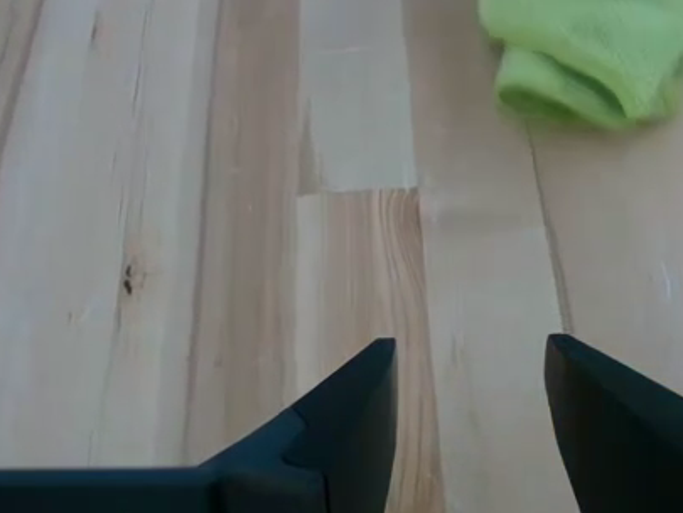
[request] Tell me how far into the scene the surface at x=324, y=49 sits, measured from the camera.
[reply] ~22.9 centimetres
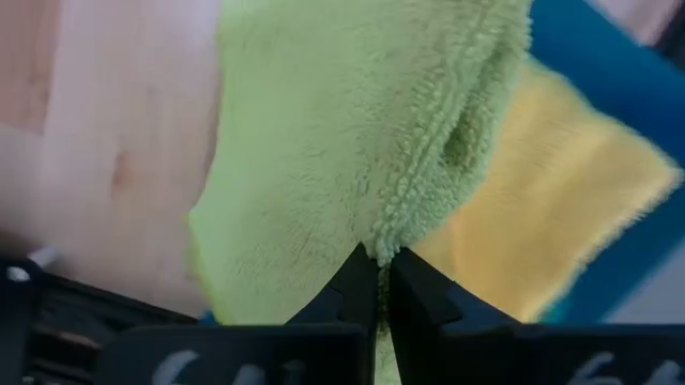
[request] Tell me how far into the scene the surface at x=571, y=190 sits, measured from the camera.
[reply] ~15.0 centimetres
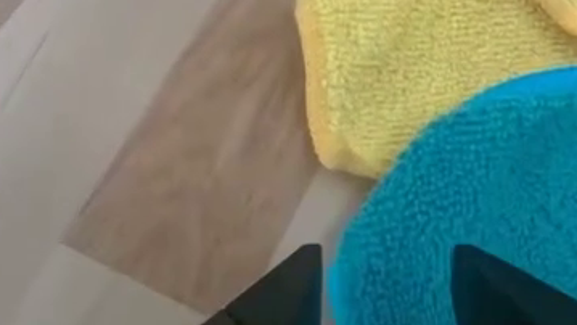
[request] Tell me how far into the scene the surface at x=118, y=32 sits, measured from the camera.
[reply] ~14.3 centimetres
